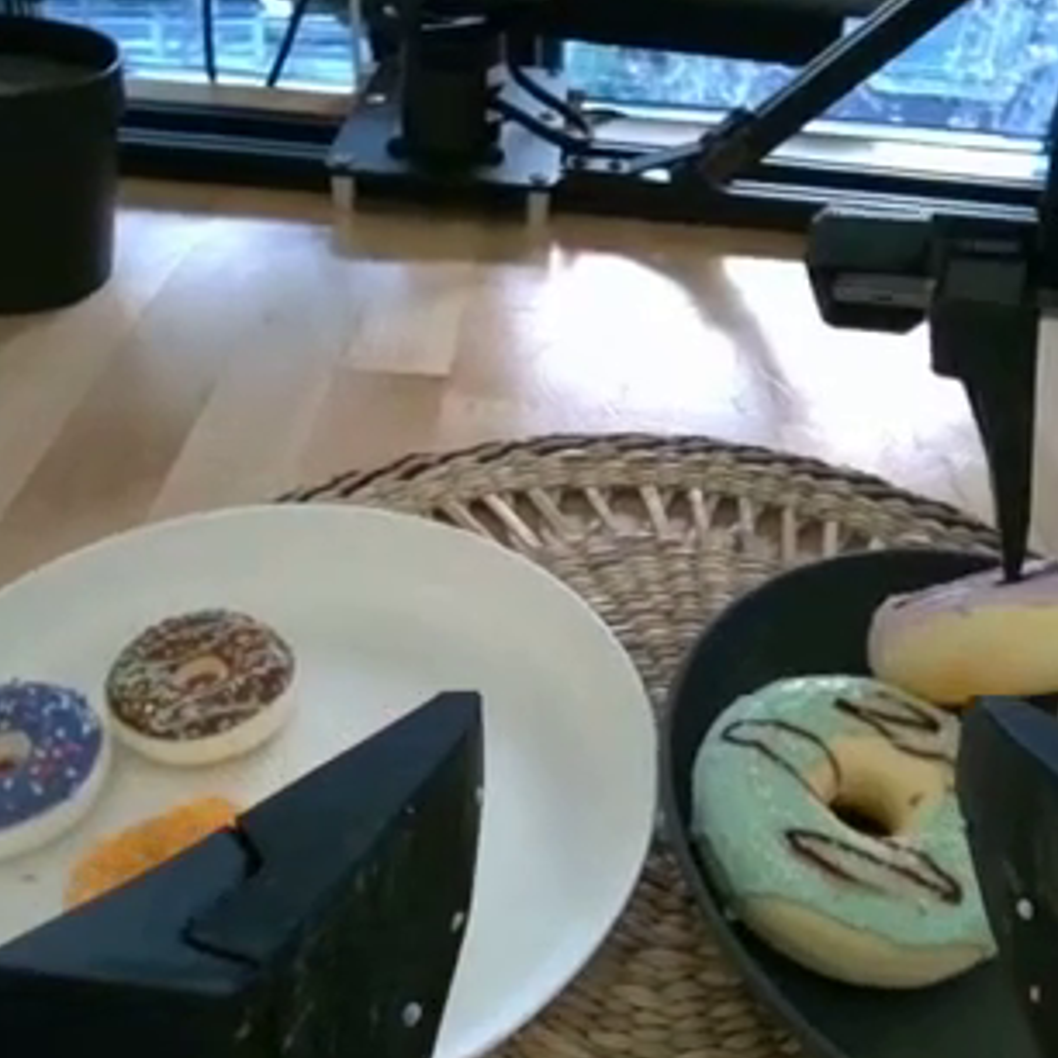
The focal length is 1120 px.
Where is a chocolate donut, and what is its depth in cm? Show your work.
Location: (198, 686)
Opposite edges: (108, 686), (292, 686)
Size in the image = 292 − 108 = 184 px
Physical size ≈ 4.4 cm
Distance = focal length × physical size / size in the image = 1120 × 4.4 / 184 = 26.8 cm
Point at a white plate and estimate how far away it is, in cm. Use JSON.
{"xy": [416, 613], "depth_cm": 32.7}
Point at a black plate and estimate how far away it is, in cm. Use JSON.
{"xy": [928, 1045], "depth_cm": 22.8}
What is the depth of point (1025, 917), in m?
0.086
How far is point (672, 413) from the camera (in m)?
0.452
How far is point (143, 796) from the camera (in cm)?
26.1
